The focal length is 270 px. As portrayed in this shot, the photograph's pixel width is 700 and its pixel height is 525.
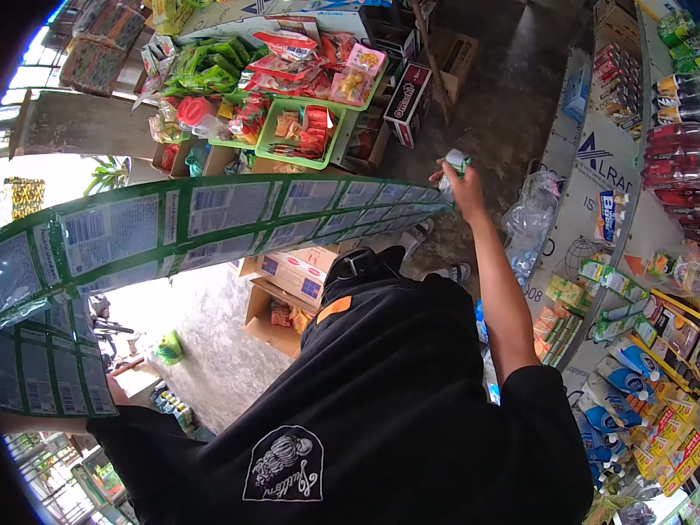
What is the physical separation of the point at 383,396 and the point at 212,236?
0.23 m

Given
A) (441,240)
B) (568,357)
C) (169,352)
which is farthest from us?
(169,352)

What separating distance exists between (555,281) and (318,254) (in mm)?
1022

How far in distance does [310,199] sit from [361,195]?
0.298 feet

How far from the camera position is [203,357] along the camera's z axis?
2.16 m

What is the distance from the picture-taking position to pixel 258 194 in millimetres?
191

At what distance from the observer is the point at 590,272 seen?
0.42 metres

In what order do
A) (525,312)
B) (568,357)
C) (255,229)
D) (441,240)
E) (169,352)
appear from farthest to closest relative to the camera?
(169,352)
(441,240)
(568,357)
(525,312)
(255,229)

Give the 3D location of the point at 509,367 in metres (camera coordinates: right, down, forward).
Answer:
(0.232, 0.156, 0.325)

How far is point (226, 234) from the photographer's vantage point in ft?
0.62

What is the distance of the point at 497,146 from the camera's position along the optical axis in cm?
121.0

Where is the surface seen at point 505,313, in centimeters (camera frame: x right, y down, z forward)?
(25.8, 8.5, 39.0)

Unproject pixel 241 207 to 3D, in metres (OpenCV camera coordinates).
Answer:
(-0.082, -0.040, 0.186)

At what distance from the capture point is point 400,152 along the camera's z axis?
1.36 m

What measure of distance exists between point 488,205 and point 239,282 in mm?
1729

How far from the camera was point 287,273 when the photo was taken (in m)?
1.34

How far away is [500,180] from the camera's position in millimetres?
1256

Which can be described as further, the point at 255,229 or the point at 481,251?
the point at 481,251

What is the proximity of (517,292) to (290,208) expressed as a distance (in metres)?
0.39

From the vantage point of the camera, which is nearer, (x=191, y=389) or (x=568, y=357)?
(x=568, y=357)

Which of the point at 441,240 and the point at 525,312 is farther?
the point at 441,240

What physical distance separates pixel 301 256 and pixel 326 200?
1059 mm

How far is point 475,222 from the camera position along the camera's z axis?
0.46 m
